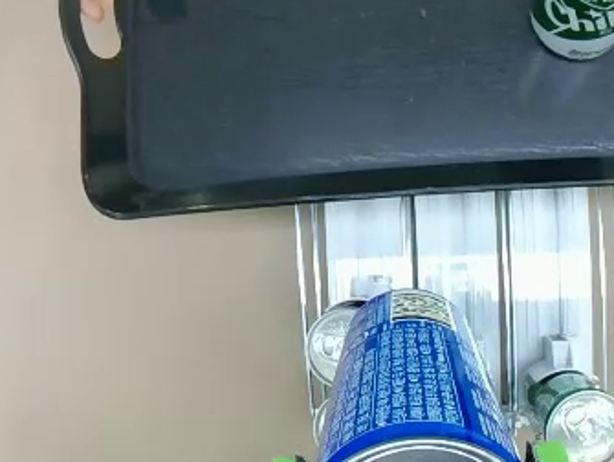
> Camera-to-point at column 591, row 156 range? A rough figure will do. Use a full sentence.
The picture puts the point at column 591, row 156 at a depth of 35 centimeters.
> From where the camera is, is the point at column 404, row 154 the more distant one compared to the point at column 508, row 281? Answer yes or no.
No.
> Which one's nearer, the point at column 228, row 433 or the point at column 523, row 158? Use a full sentence.
Checking the point at column 228, row 433 against the point at column 523, row 158, the one with less depth is the point at column 523, row 158.
> I'm wondering how far the point at column 523, row 158 is from the point at column 28, row 275. A rough figure will do. Use a full sentence.
Between the point at column 28, row 275 and the point at column 523, row 158, the distance is 47 centimeters.
> what is distance of the point at column 504, row 120 to the camera
A rough figure will do. Use a full sentence.
In camera coordinates, the point at column 504, row 120 has a depth of 36 centimeters.
> What is the depth value of the point at column 28, row 275? A rough figure will do. Use a full sentence.
The point at column 28, row 275 is at a depth of 61 centimeters.
